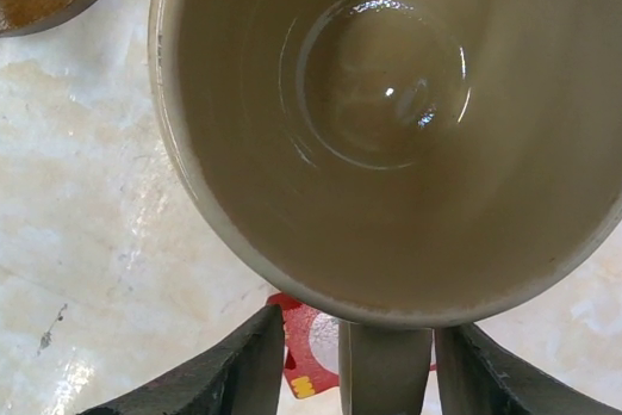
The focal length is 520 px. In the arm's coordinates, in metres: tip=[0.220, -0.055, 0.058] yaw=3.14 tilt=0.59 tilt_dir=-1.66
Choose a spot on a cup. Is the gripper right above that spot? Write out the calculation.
Cup: pixel (412, 101)
Spot straight below the gripper: (359, 316)
Gap right in the picture: about 0.017 m
Gap up in the picture: about 0.060 m
Picture right, in the arm's axes = (cos(yaw), sin(yaw)) = (cos(3.14), sin(3.14)) = (-1.000, 0.002)
Picture up, in the arm's axes = (-sin(yaw), cos(yaw)) = (-0.002, -1.000)
Move = gap right * picture right + gap up * picture up = 0.017 * (-1.000, 0.002) + 0.060 * (-0.002, -1.000) = (-0.017, -0.060) m
Goal = tip + move = (0.220, -0.055) + (-0.017, -0.060) = (0.203, -0.115) m
Distance to move = sqrt((-0.017)^2 + (-0.060)^2) = 0.062 m
Lined up (within 0.02 m)? 0.062 >= 0.02, so no
